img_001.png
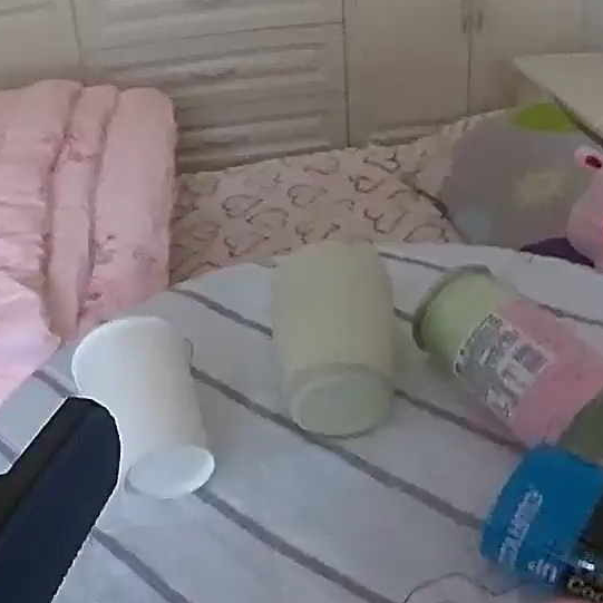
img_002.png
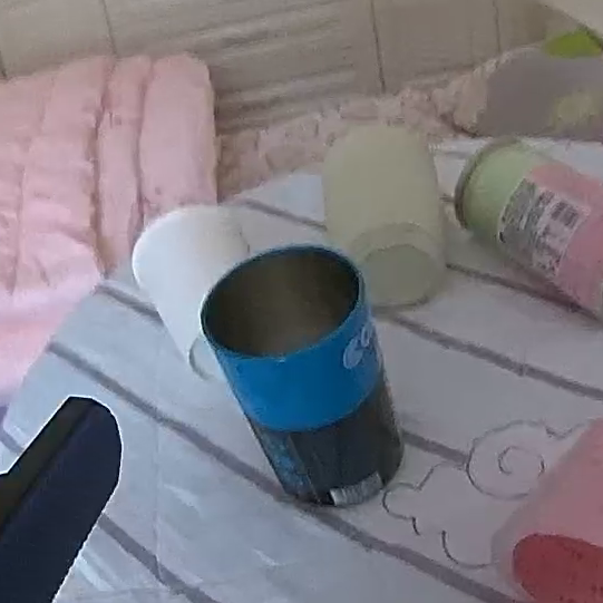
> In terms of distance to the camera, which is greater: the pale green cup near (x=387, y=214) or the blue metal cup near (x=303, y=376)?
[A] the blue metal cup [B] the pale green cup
B
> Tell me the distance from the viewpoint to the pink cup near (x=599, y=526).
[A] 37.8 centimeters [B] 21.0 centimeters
B
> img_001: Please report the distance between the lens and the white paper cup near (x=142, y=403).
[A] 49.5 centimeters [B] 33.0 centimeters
B
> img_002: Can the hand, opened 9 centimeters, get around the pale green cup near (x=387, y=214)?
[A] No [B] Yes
B
